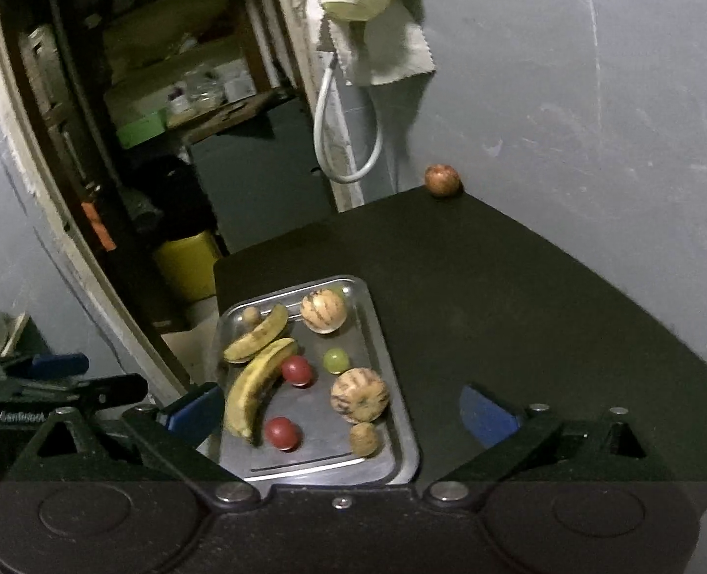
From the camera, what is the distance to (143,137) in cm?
163.3

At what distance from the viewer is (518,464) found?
63 mm

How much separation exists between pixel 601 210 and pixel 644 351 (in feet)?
0.604

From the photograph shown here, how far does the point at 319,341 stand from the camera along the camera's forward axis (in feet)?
1.452

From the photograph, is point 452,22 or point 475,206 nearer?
point 452,22

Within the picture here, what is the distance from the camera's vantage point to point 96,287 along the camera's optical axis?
0.820 m

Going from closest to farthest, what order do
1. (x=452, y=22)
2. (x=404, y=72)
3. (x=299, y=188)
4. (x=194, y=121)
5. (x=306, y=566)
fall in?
1. (x=306, y=566)
2. (x=452, y=22)
3. (x=404, y=72)
4. (x=299, y=188)
5. (x=194, y=121)

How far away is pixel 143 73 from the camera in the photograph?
1565mm

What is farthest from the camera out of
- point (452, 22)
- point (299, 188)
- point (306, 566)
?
point (299, 188)

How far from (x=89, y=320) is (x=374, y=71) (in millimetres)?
955

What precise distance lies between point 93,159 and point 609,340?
175.1 centimetres

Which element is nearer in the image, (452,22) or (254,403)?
(254,403)

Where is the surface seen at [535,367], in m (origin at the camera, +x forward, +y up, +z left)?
(0.345, -0.083, -0.191)

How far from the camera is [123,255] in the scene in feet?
4.802

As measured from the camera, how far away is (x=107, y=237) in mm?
1405

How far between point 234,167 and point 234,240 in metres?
0.286

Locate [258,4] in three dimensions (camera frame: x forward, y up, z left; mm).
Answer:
(1456, 1492, 483)

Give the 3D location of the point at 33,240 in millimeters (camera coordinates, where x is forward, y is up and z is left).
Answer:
(663, 125, 810)

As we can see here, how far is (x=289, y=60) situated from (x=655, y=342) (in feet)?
3.272

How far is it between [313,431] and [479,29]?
0.581 m

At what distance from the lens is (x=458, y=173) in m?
0.673

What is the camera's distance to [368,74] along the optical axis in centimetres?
63.7

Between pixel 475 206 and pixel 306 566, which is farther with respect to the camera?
pixel 475 206
